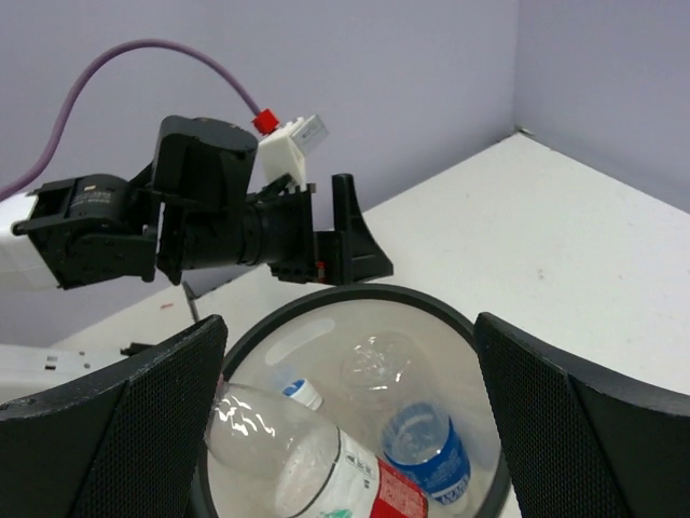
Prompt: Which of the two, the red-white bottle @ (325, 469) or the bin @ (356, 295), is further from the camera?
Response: the bin

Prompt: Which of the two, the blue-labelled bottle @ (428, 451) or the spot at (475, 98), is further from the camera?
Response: the spot at (475, 98)

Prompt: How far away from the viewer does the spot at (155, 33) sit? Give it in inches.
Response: 20.6 in

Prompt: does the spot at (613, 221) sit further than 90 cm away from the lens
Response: no

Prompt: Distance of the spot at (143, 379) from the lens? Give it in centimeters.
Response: 9.2 cm

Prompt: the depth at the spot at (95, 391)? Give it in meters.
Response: 0.080 m

